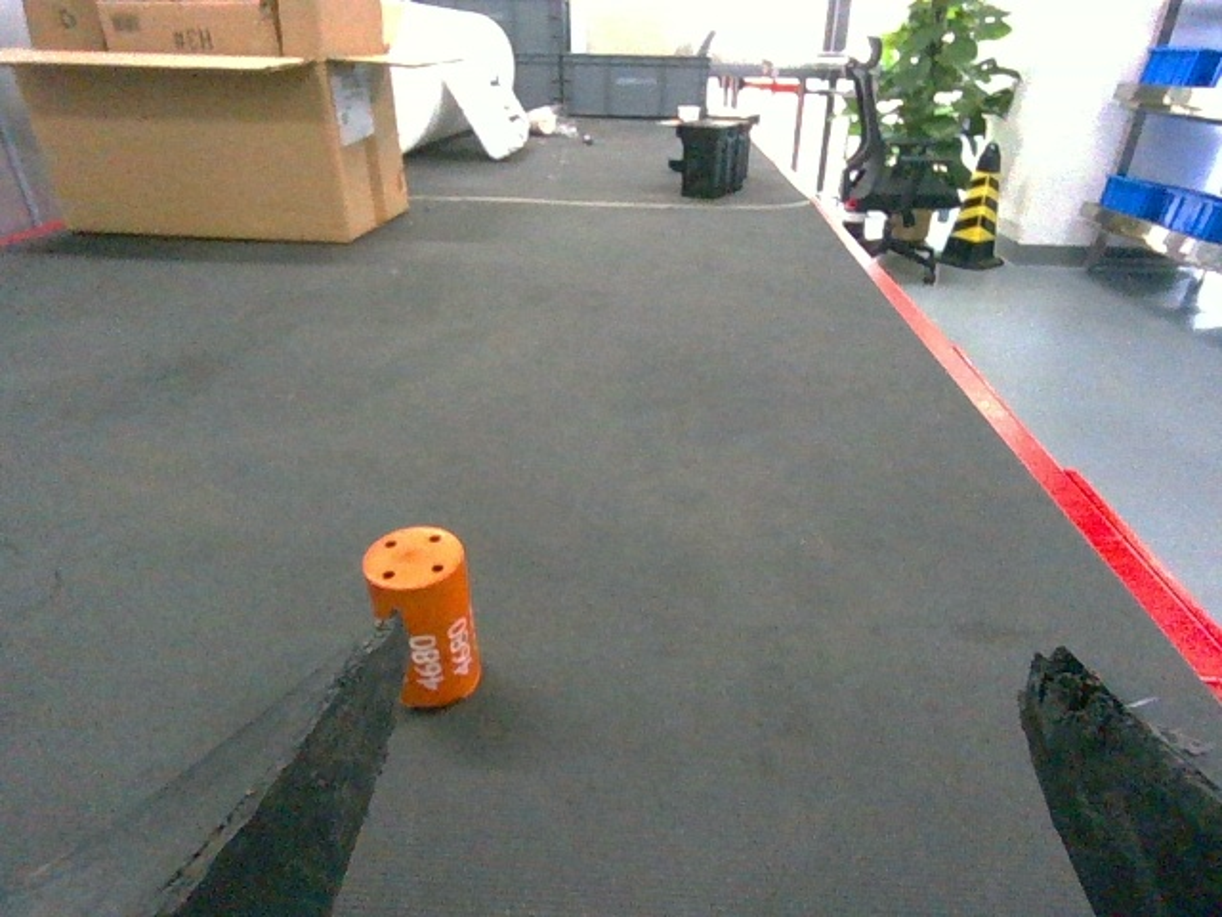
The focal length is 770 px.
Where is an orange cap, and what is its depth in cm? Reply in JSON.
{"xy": [424, 616], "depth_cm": 34.0}
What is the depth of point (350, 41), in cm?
111.0
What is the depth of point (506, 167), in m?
1.85
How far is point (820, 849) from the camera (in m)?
0.31
